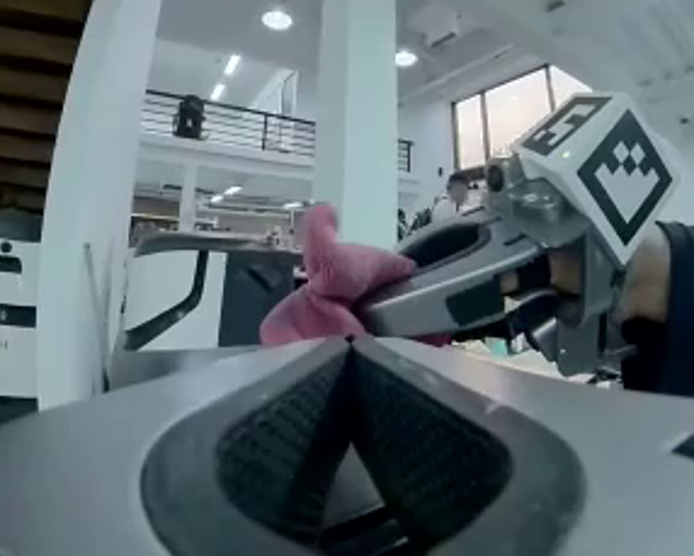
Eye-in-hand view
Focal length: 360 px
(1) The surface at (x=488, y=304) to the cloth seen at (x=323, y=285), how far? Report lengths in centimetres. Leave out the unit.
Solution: 8.8
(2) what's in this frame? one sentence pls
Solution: A wrist-camera view over a gripper's dark textured fingers, with a second gripper carrying a marker cube and holding a pink cloth in a big white indoor space with an upper-level railing.
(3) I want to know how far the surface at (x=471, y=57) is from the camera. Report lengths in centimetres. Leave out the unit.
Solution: 592.5
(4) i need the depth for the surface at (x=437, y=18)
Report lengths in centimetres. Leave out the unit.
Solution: 485.1
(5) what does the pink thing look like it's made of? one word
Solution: Fabric
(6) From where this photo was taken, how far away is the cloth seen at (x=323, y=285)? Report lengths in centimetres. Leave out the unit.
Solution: 18.9
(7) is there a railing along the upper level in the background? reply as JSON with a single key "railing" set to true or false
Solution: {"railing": true}
